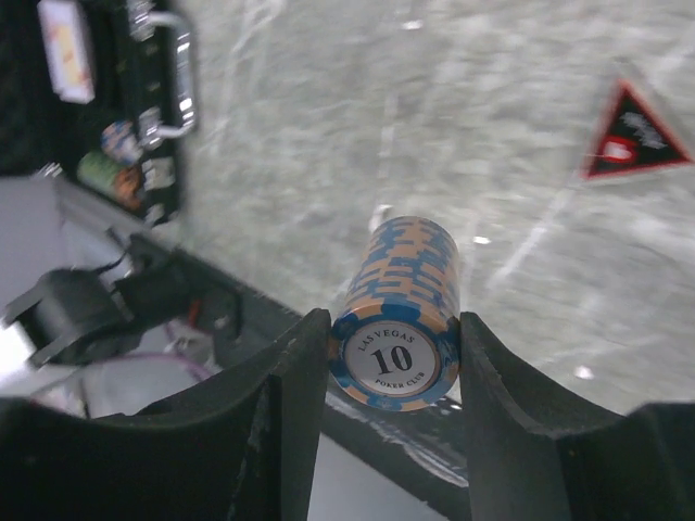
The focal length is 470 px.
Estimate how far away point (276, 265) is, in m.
0.44
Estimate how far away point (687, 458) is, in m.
0.03
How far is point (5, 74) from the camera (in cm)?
51.5
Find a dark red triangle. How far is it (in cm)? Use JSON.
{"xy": [639, 147], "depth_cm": 24.3}
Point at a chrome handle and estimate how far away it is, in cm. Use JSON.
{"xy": [143, 27], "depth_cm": 39.6}
